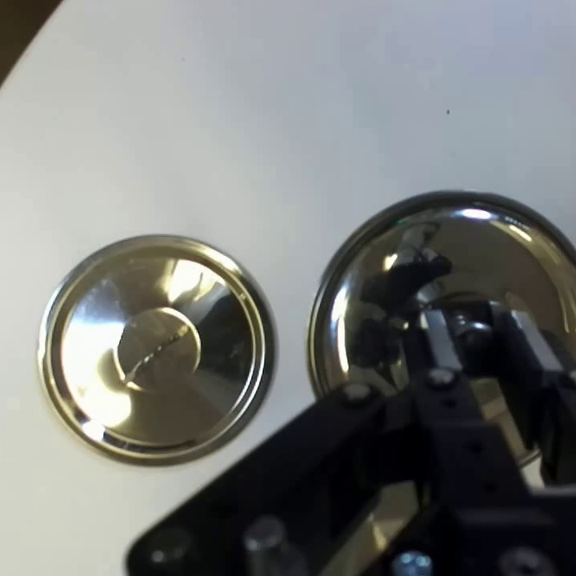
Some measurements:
A grasp on the round metal lid located at <158, 326> requires a jaw opening of about 10.1 cm.
The depth of the round metal lid located at <158, 326> is 26.1 cm.
